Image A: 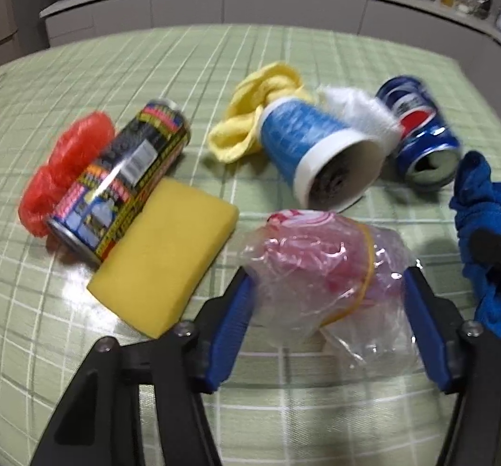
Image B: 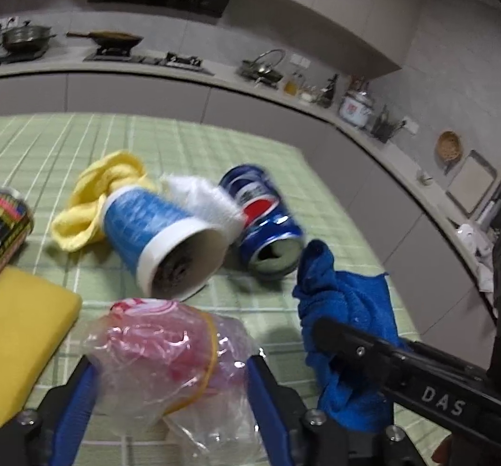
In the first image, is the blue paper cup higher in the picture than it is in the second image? yes
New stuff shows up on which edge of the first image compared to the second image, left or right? left
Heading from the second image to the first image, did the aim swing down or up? down
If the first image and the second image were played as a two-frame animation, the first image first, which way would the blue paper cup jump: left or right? left
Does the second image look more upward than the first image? yes
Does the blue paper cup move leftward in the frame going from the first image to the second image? yes
